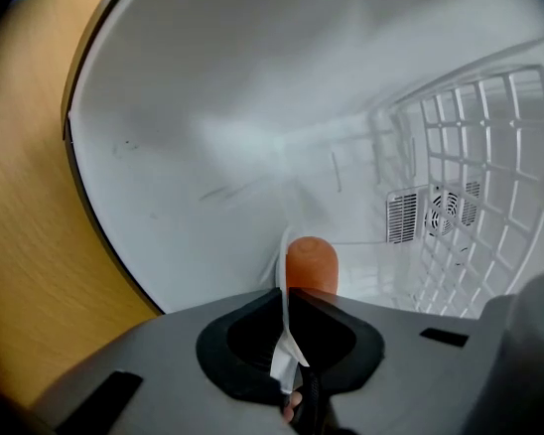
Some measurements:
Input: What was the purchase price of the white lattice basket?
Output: The price of the basket cannot be determined from the photo.
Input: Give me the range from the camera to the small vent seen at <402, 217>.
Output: 0.191 m
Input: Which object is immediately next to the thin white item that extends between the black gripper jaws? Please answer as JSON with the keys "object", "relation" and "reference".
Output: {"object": "rounded orange object", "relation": "next to", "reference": "thin white item"}
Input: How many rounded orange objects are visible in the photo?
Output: One orange object.
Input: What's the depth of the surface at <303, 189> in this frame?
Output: 0.219 m
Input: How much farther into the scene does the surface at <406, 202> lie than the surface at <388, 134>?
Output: 0.030 m
